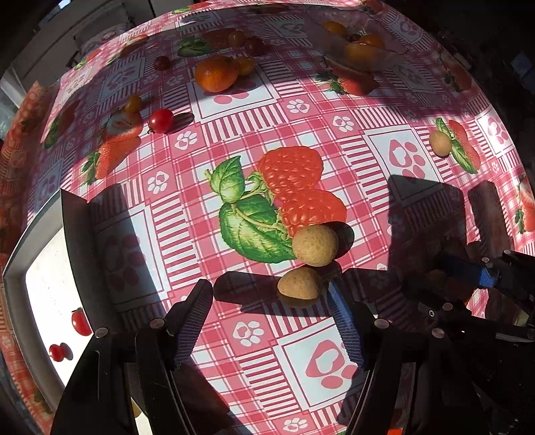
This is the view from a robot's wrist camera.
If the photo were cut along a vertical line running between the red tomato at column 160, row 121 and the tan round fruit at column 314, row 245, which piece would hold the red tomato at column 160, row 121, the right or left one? left
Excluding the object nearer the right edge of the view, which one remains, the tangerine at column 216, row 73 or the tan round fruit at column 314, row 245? the tangerine
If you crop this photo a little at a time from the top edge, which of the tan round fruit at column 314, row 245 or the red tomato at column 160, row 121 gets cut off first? the red tomato
